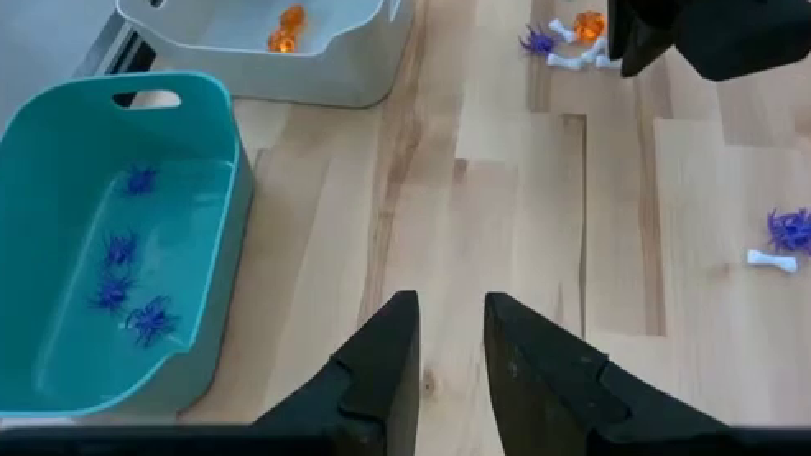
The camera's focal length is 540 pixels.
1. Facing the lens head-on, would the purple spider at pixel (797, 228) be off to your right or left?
left
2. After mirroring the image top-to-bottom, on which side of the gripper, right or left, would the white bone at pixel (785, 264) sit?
right
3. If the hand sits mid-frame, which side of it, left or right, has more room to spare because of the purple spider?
left
